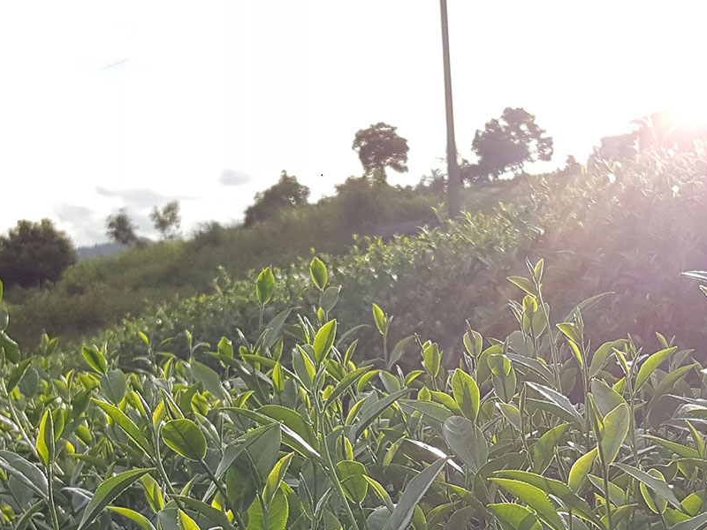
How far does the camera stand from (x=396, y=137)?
41.3 metres

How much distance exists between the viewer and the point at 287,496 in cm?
98

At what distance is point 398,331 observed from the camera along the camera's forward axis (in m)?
4.79

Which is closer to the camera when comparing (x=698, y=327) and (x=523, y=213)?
(x=698, y=327)

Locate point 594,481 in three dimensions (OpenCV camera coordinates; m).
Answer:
(0.29, 0.26, 0.99)

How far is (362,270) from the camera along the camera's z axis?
594 centimetres

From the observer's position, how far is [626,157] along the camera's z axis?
4.90 meters

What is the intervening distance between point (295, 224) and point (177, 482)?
22308 millimetres

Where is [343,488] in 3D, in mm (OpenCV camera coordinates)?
(-8, 252, 979)

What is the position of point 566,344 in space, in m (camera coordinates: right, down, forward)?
(0.67, 0.25, 2.63)

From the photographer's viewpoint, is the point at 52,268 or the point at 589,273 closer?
the point at 589,273

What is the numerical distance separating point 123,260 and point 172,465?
24.4m

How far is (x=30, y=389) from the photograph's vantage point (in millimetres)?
1714

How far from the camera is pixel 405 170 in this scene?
40.0 metres

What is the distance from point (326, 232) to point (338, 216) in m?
0.91

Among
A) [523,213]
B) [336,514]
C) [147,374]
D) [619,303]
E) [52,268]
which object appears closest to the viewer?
[336,514]

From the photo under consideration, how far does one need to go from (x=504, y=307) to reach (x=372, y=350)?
50.2 inches

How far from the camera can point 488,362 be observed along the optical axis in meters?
1.38

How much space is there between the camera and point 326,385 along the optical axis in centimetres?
191

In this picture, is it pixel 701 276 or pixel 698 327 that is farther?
pixel 698 327

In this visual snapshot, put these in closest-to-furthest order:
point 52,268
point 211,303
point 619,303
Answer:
point 619,303 < point 211,303 < point 52,268

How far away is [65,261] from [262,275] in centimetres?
3789

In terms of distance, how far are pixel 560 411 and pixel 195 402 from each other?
0.94 metres
